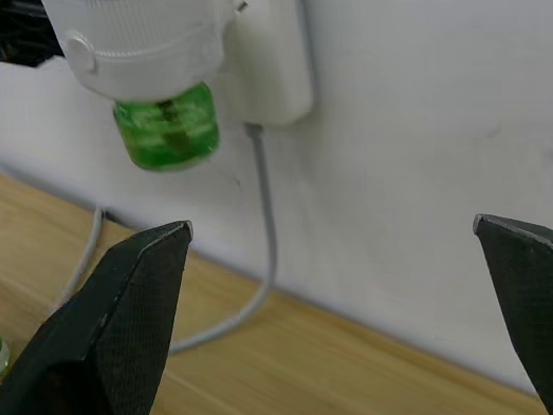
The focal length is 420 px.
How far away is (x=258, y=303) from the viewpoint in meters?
0.34

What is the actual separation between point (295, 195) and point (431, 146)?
11.3cm

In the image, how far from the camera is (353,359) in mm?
303

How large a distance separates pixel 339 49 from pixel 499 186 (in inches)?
4.44

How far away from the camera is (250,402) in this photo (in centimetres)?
28.8

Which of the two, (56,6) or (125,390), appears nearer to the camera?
(125,390)

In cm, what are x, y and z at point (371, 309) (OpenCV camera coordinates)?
(7.7, 8.2, 33.5)

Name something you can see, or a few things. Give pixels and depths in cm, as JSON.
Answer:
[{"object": "heater", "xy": [135, 15], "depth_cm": 14.5}]

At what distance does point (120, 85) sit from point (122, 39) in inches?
0.71

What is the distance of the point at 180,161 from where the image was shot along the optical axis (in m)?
0.19

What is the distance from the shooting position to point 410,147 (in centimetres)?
23.1

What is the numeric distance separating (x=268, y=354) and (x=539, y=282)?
0.26 meters

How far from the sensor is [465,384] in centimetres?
28.0

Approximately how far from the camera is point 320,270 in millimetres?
348

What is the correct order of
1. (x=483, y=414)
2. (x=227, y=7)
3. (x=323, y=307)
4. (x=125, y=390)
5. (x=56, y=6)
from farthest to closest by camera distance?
(x=323, y=307) → (x=483, y=414) → (x=227, y=7) → (x=56, y=6) → (x=125, y=390)

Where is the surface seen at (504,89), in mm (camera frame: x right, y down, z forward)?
(107, -55, 185)

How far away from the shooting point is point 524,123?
0.621ft

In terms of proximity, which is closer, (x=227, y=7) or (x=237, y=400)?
(x=227, y=7)
